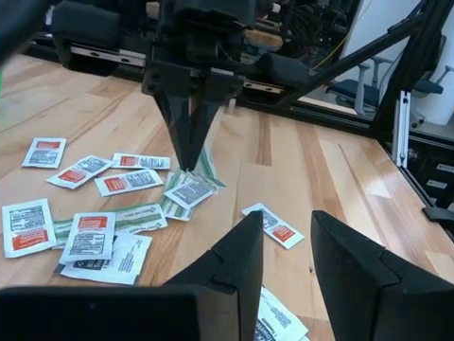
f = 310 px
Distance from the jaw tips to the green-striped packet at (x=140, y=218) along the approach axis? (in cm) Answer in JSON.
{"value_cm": 15.4}
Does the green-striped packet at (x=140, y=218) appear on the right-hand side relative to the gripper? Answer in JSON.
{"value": false}
